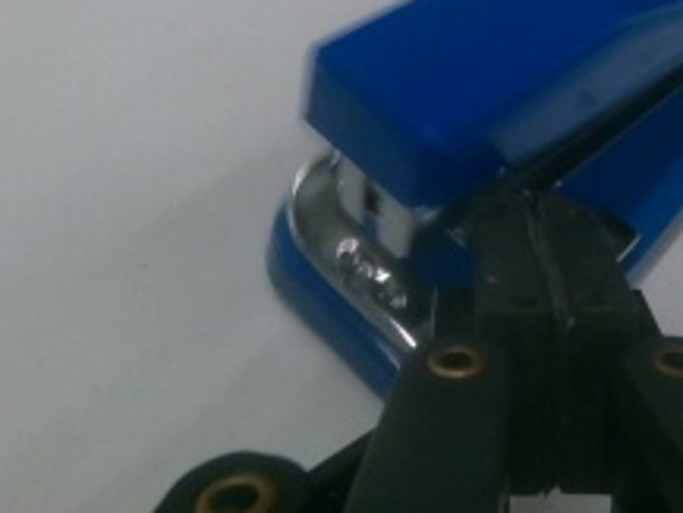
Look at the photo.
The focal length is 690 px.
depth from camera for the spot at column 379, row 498 5.6 centimeters
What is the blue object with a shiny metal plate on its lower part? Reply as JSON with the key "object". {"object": "stapler"}
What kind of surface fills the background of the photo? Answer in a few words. A plain, pale surface
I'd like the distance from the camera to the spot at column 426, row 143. 8.4 centimeters
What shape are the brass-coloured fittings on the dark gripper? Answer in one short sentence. They are round rings.
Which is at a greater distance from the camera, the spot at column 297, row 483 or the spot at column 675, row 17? The spot at column 675, row 17
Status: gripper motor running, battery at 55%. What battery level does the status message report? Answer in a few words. 55%
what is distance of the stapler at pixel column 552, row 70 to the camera 8.4 centimeters
